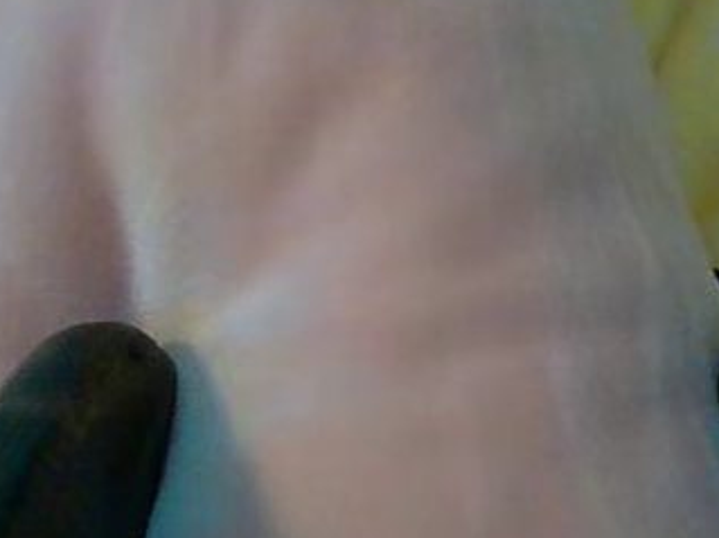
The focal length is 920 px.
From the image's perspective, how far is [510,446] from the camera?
82 mm

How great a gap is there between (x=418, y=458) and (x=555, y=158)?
3.5cm

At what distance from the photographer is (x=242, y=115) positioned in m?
0.103

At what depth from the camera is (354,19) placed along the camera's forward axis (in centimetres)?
10.0

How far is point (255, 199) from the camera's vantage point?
0.331 ft

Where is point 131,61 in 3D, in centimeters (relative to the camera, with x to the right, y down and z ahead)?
(-2.7, -2.4, 10.9)

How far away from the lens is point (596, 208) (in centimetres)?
9.6

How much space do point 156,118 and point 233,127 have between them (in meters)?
0.010

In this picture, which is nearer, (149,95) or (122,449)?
(122,449)

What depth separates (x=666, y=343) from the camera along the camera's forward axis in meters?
0.092

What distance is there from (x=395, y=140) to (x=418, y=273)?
1.5 centimetres

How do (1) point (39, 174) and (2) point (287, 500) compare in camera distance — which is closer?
(2) point (287, 500)

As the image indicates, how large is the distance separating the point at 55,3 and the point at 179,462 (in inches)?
2.36

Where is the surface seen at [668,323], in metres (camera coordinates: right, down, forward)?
(0.032, 0.006, 0.093)

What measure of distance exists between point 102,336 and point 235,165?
24 mm

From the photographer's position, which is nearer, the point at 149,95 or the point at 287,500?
the point at 287,500

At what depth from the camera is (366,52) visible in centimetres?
9.9

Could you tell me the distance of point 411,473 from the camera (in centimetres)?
8.3

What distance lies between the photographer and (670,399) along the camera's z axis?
88 millimetres

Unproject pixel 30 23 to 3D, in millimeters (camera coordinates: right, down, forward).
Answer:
(-41, -31, 116)

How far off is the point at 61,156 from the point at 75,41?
1.4 cm
